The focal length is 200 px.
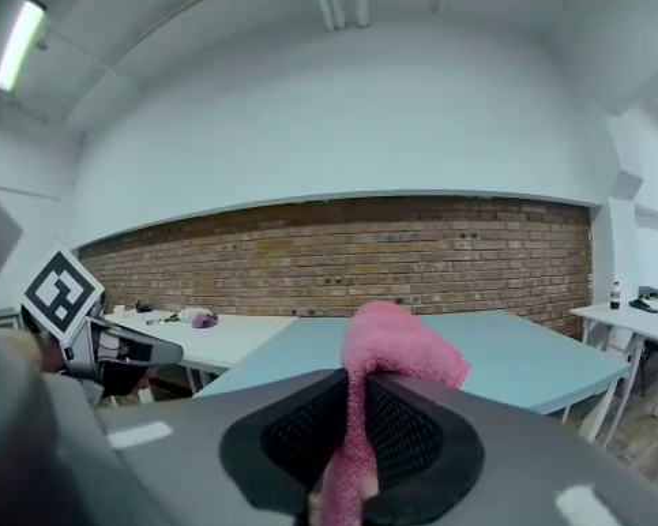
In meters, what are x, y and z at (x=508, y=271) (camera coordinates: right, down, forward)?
(1.013, 0.044, 0.905)

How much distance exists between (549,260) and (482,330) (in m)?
0.771

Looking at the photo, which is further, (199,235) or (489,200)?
(199,235)

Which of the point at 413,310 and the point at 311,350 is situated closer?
the point at 311,350

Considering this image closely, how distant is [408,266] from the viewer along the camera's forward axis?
1.053m

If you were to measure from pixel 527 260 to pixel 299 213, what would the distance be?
1.392 meters

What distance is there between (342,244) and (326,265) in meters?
0.148

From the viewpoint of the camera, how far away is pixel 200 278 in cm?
138.7

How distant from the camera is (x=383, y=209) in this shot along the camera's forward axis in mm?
1084

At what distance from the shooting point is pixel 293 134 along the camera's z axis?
106.4cm

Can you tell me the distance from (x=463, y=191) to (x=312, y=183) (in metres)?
0.781

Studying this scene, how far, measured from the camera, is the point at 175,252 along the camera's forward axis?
145.8cm

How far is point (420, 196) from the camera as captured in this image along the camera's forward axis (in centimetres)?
103.4

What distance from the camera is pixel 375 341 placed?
98 mm

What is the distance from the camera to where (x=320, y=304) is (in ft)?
3.836

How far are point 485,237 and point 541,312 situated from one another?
62.0cm

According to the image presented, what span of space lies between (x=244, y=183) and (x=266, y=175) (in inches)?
5.76

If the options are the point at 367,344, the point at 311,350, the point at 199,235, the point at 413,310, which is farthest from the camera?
the point at 199,235

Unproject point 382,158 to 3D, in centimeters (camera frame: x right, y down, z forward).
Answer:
(25.6, -53.1, 95.6)

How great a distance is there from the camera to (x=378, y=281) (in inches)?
43.00

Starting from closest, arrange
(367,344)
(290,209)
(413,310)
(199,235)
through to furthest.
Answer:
(367,344) → (413,310) → (290,209) → (199,235)

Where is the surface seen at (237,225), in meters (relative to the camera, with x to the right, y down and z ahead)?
(-0.596, -0.243, 1.306)

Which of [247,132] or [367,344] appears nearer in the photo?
[367,344]
